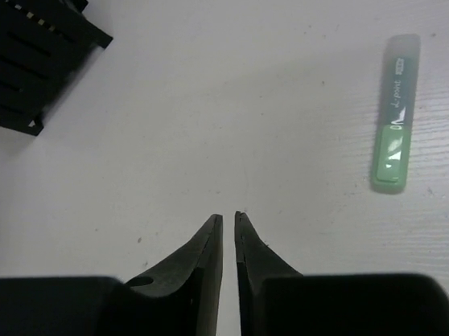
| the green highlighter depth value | 0.24 m. |
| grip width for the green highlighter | 0.02 m. |
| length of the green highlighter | 0.13 m. |
